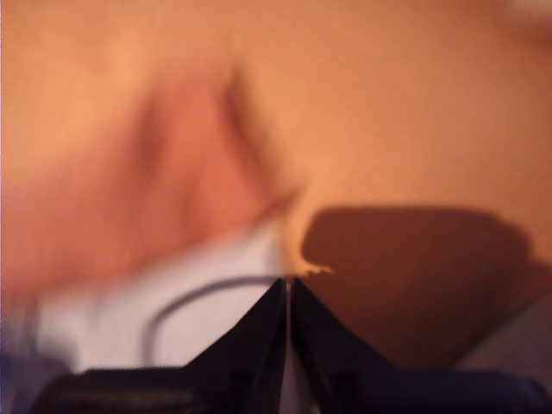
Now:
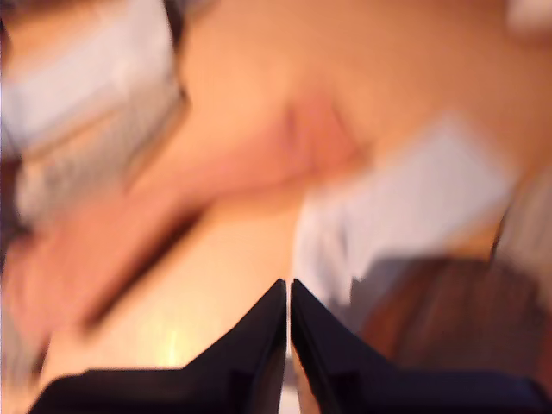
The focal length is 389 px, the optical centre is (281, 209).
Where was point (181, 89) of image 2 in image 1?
out of view
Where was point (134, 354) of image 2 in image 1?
out of view
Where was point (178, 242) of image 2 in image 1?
out of view
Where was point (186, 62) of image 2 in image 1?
out of view
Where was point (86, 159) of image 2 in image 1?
out of view
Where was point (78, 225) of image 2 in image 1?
out of view
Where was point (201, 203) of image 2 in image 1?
out of view
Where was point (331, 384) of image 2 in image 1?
on the gripper
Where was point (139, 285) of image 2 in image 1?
out of view
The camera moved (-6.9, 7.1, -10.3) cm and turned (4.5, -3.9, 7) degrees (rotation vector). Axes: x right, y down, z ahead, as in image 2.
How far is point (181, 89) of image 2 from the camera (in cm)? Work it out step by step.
In image 1: out of view, so can't triangulate
Depth by eye ≈ 29.7 cm
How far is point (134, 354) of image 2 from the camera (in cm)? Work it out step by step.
In image 1: out of view, so can't triangulate
Depth by eye ≈ 23.8 cm
